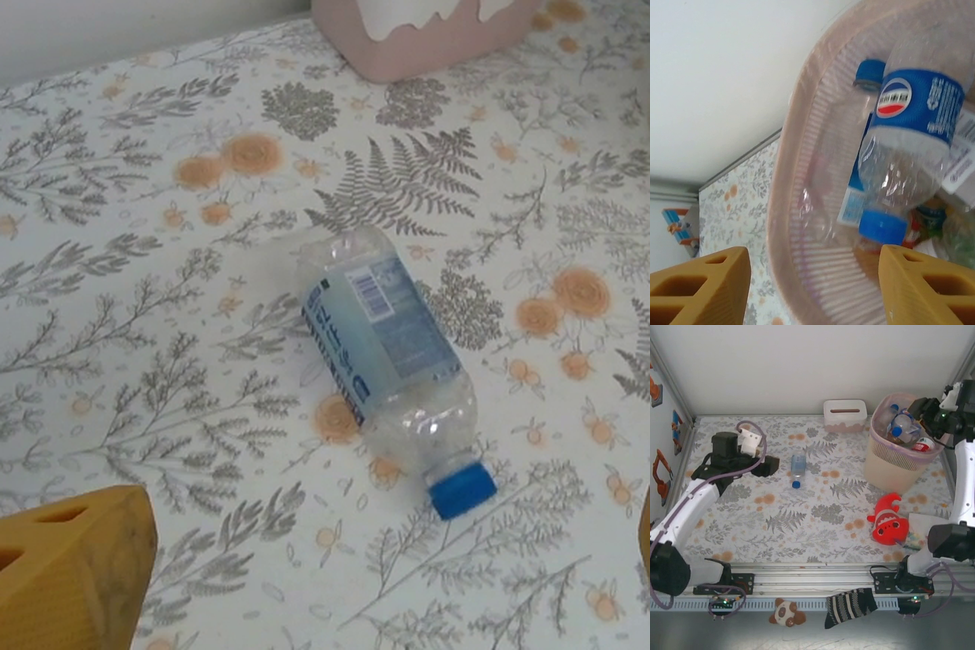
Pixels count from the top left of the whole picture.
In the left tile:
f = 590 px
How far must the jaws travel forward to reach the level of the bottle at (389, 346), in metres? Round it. I'd say 0.19 metres.
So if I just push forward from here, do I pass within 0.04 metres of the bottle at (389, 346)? no
